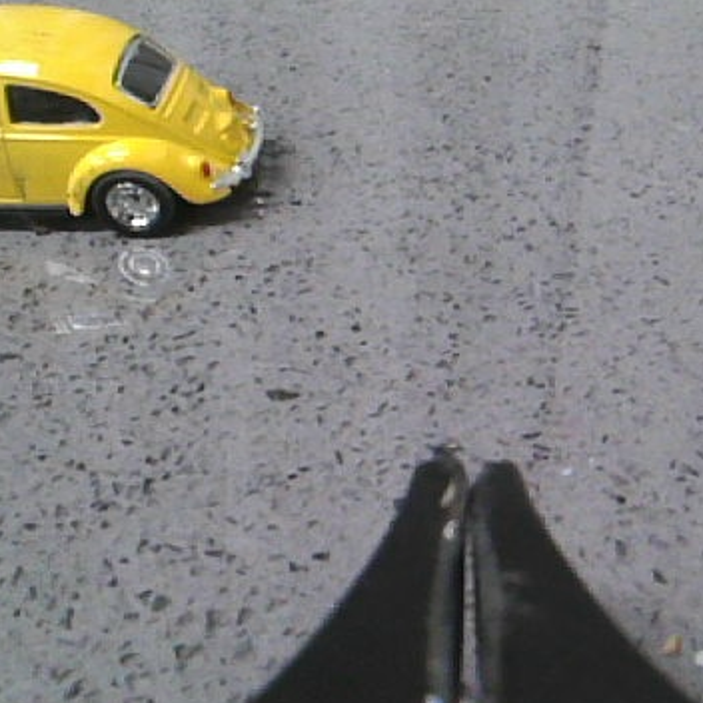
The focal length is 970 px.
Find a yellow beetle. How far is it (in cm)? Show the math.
Position in the image: (26, 104)
Edge pixels: (37, 207), (44, 6)
Apparent size = √((44 − 37)² + (207 − 6)²) = 201 px
Actual size ≈ 4.8 cm
Distance from the camera = focal length × actual size ÷ apparent size = 970 × 4.8 ÷ 201 = 23.2 cm
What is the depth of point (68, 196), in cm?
22.3
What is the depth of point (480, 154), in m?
0.264
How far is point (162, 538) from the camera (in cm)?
16.1
